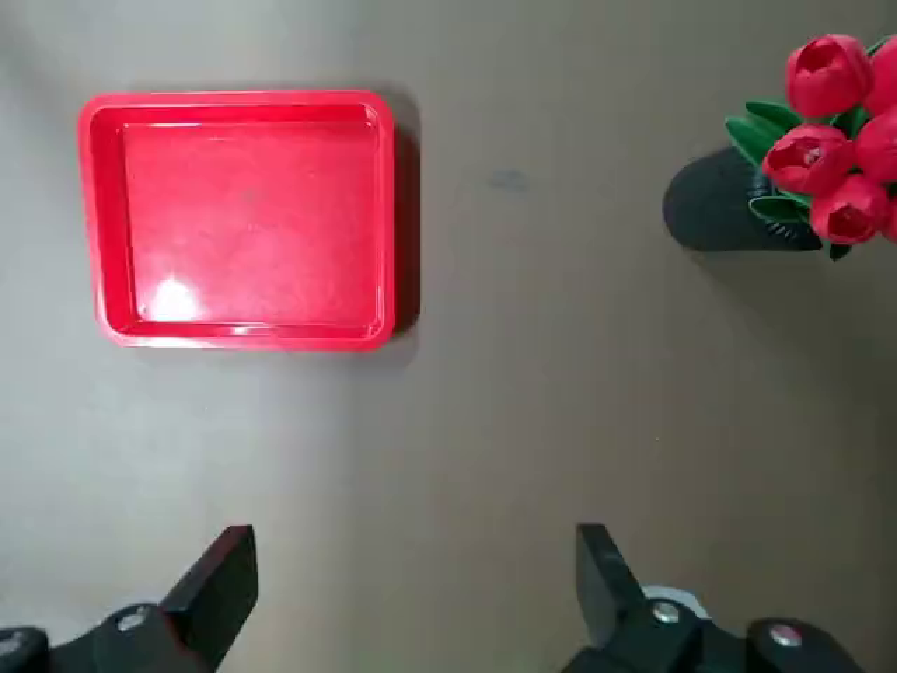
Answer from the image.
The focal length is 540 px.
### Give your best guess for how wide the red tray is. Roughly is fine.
0.33 meters, roughly.

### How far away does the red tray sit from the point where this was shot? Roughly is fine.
I'd estimate 0.59 meters.

